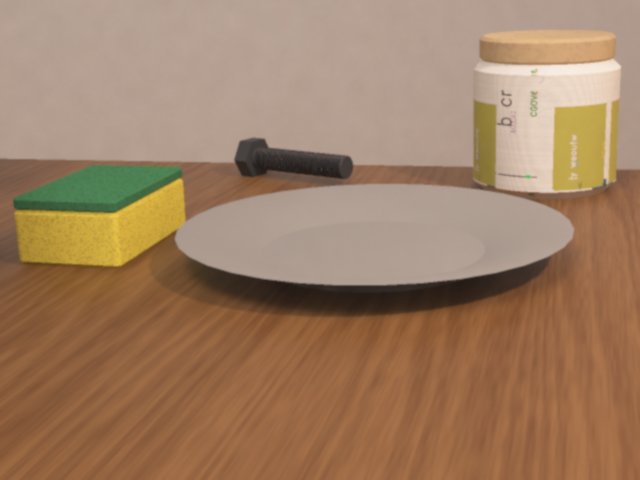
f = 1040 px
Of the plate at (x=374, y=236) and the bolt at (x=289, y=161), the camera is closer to the plate.
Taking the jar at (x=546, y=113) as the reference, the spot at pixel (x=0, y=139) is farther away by 256.6 cm.
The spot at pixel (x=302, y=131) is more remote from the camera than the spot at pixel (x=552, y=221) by 272.5 cm.
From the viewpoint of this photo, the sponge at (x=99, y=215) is 50.7 cm away.
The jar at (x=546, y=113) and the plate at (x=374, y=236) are 14.2 cm apart.
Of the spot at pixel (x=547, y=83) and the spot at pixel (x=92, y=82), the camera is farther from the spot at pixel (x=92, y=82).
